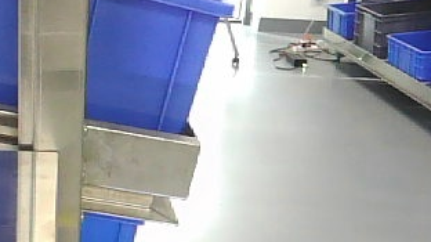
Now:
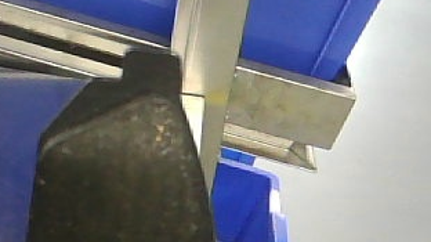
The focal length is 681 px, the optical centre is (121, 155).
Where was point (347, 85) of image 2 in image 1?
[191, 135]
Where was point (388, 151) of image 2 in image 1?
out of view
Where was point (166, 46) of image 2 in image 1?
[14, 111]
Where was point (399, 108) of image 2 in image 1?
[258, 213]
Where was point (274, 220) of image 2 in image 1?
out of view
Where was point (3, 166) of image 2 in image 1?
out of view
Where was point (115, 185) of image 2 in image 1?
moved
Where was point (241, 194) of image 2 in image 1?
out of view
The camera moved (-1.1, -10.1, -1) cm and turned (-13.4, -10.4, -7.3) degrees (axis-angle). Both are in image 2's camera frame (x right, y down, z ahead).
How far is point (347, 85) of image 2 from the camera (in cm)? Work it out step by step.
In image 1: (191, 135)
Lens distortion: small
Corrected for the turn = (191, 135) rotated by (13.4, 10.4, 7.3) degrees = (337, -14)
Disparity in y = -14 − 85 = -99 px
Pixels from centre = -14 − 155 = -169 px
Depth = (focal length × move down − pixels from centre × move ahead) ÷ disparity = (681 × (-10.1) − (-169) × (-1)) ÷ (-99) = (-6878.1 − 169) ÷ (-99) = -7047.1 ÷ (-99) = 71.2 cm
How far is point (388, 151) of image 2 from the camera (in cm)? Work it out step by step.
In image 1: out of view, so can't triangulate
Estimated depth ≈ 206.8 cm
